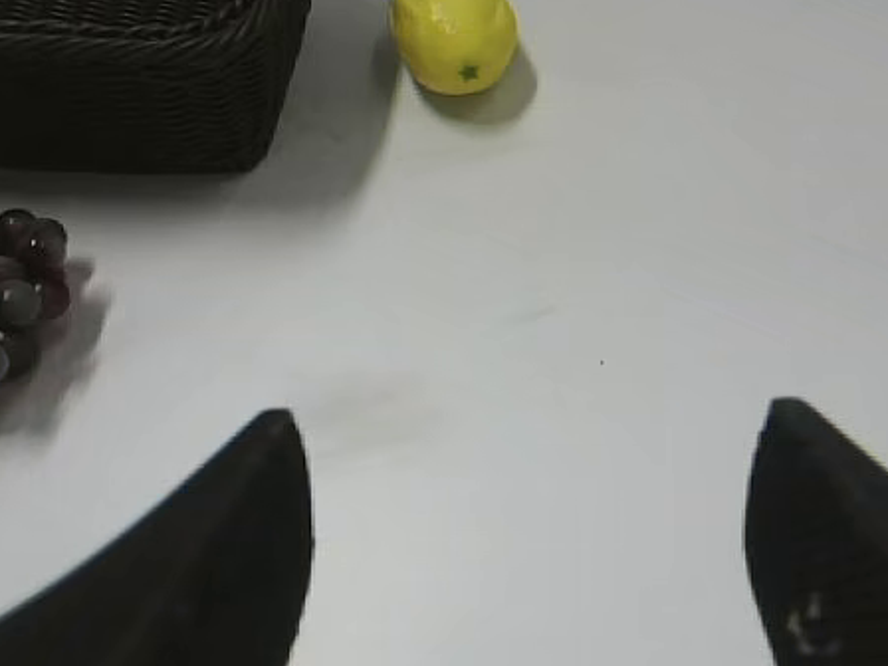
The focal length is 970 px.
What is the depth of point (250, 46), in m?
0.41
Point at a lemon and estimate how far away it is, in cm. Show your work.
Pixel: (454, 22)
Edge pixels: (395, 44), (509, 5)
Size in pixels = sqrt((509 - 395)**2 + (44 - 5)**2) = 120 px
Physical size ~ 6.2 cm
Distance from the camera = focal length * physical size / size in pixels = 970 * 6.2 / 120 = 50.1 cm
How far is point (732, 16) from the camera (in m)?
0.54
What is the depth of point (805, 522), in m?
0.10
